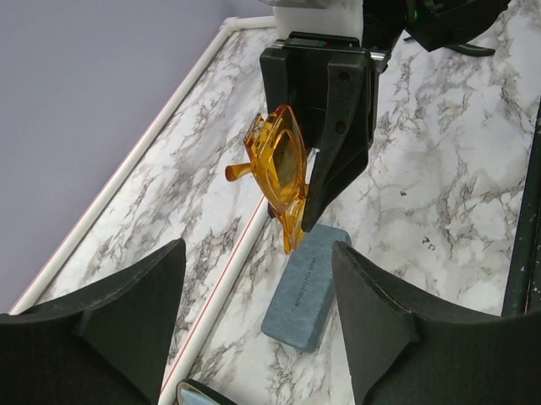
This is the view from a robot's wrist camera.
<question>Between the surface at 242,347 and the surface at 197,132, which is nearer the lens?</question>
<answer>The surface at 242,347.</answer>
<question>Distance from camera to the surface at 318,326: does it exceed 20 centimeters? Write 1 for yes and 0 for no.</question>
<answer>1</answer>
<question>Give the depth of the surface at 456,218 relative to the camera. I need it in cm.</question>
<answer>43.0 centimeters.</answer>
